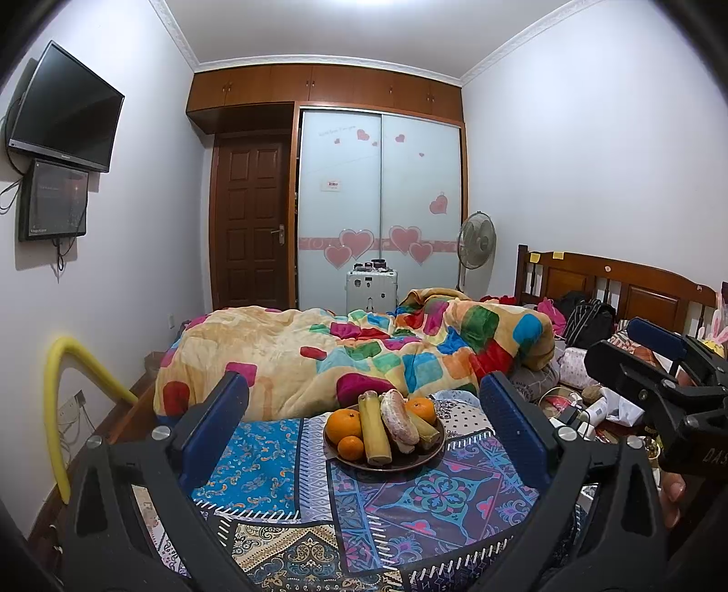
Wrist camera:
What's the camera's distance to the point at column 367, row 173 in m? Just the number. 2.16
What's the camera depth reading for the point at column 401, row 157 in m? Just the number. 2.18
Which one is deeper in the image, the point at column 214, row 173 or the point at column 276, row 109? point at column 214, row 173
At what distance from the camera does the point at column 345, row 246 appear in m? Just the number. 2.25
Estimate depth: the point at column 264, row 68. (in m) Just the number. 1.73
